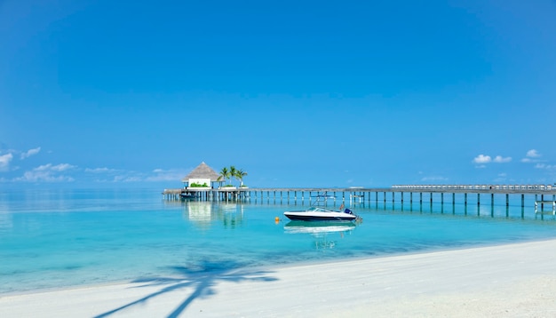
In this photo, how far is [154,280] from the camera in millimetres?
14523

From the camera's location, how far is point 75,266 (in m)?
17.8

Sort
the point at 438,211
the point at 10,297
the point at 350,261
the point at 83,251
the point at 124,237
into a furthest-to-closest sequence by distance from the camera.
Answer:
the point at 438,211 > the point at 124,237 > the point at 83,251 > the point at 350,261 > the point at 10,297

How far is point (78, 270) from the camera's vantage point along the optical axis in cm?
1681

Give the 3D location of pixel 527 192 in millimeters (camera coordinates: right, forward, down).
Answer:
(29356, 49219, 3925)

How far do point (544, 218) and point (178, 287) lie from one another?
41.9 m

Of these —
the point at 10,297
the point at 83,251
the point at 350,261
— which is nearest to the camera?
the point at 10,297

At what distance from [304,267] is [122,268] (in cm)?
759

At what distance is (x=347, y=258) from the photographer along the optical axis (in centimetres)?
1928

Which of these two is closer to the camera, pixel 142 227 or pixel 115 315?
pixel 115 315

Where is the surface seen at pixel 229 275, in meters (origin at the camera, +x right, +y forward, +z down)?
(-1.67, 14.45, 4.04)

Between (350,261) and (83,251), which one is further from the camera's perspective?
(83,251)

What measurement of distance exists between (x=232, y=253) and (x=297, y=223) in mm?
14017

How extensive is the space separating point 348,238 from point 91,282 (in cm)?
1640

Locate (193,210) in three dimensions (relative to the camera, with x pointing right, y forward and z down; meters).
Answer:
(-10.58, 52.09, 6.37)

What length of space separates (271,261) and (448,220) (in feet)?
87.4

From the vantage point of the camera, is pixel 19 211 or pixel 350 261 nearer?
pixel 350 261

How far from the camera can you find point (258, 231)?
102 ft

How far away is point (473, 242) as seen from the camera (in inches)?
978

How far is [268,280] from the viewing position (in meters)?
12.9

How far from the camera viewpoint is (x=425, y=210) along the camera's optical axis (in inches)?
2163

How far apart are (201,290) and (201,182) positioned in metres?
62.8

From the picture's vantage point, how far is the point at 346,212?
34562 mm
